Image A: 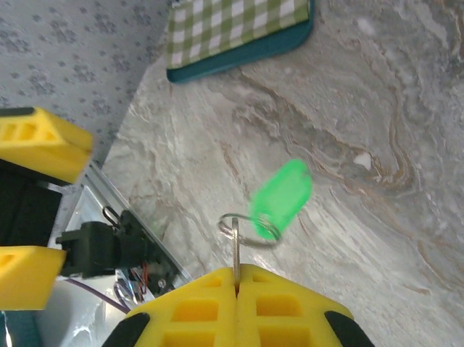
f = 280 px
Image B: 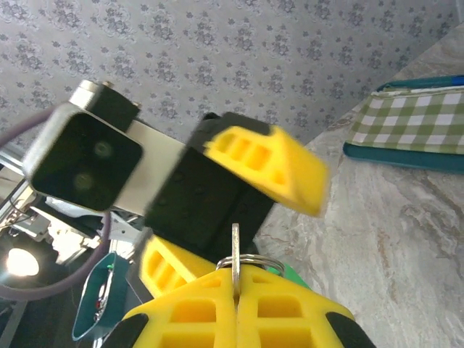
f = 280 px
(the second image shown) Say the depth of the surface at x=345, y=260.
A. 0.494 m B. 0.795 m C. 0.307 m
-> A
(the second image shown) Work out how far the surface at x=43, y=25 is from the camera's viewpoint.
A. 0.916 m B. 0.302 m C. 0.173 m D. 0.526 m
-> D
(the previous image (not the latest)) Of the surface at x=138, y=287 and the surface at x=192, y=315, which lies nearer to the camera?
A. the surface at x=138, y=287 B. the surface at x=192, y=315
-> B
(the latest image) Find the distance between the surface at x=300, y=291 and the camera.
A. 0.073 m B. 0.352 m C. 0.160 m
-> A
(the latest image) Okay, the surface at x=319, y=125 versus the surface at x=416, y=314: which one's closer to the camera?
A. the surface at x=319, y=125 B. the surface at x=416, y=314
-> B
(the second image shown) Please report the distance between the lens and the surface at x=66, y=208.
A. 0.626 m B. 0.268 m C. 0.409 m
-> C
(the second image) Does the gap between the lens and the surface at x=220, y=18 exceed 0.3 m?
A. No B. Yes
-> B
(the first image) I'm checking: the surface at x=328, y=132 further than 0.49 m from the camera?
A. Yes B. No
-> B
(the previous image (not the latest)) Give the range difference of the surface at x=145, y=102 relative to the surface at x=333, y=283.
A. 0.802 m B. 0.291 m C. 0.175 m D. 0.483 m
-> B
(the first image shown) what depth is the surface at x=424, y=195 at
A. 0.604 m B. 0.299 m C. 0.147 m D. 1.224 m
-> B
